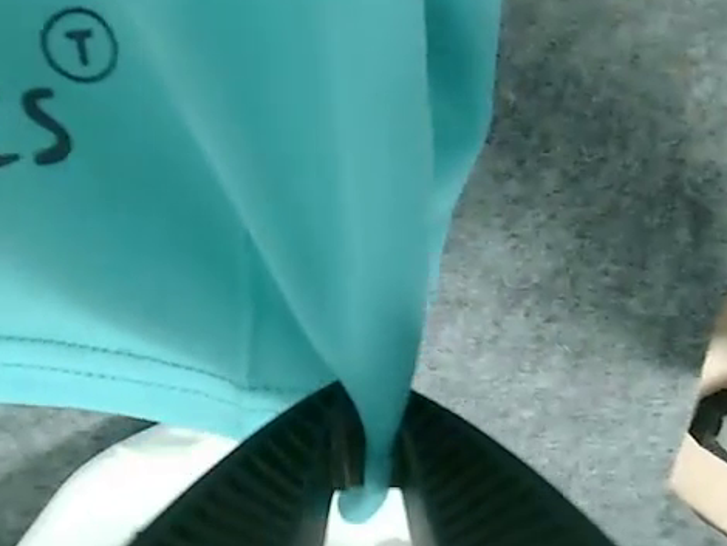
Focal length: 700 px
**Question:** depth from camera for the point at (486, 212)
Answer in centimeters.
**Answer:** It's about 17.1 centimeters away.

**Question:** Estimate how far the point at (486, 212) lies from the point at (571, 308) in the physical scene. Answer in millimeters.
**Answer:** Approximately 39 millimeters.

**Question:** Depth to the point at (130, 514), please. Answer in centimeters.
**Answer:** 16.9 centimeters.

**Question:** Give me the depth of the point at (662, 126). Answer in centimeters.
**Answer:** Roughly 16.7 centimeters.

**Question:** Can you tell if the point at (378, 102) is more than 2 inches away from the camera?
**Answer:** yes

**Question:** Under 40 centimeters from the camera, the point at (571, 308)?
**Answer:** yes

